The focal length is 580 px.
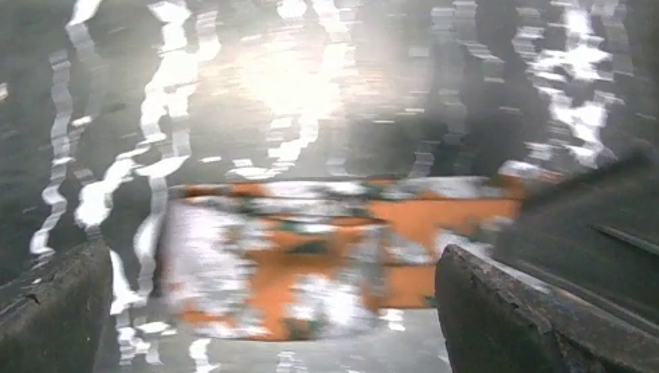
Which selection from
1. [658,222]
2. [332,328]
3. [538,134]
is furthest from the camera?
[538,134]

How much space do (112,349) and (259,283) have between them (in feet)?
0.296

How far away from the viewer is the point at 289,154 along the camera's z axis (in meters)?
0.285

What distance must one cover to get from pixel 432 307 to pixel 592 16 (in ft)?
0.598

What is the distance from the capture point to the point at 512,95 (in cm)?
31.9

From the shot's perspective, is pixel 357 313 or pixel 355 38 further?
pixel 355 38

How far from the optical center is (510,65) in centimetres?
31.7

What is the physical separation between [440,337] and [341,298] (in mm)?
101

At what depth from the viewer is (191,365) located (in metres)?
0.276

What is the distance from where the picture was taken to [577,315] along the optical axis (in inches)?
3.89

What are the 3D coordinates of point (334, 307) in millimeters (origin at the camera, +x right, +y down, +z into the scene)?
(2, 49, 236)

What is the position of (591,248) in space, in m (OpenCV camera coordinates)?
(0.082, 0.020, 0.190)

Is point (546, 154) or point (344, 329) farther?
point (546, 154)

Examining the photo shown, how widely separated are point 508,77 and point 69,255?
0.256 meters

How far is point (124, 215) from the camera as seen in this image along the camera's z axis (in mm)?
263

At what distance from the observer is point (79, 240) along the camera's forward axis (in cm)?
25.8

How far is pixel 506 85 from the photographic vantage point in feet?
1.041

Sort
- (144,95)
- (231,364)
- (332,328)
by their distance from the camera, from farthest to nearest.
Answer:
(231,364) > (144,95) > (332,328)

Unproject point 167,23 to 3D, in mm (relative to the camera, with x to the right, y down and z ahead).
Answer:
(-75, -76, 263)

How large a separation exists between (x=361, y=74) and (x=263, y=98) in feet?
0.169

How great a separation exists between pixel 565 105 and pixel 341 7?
137 mm

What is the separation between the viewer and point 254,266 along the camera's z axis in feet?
0.753

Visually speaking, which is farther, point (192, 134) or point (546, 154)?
point (546, 154)
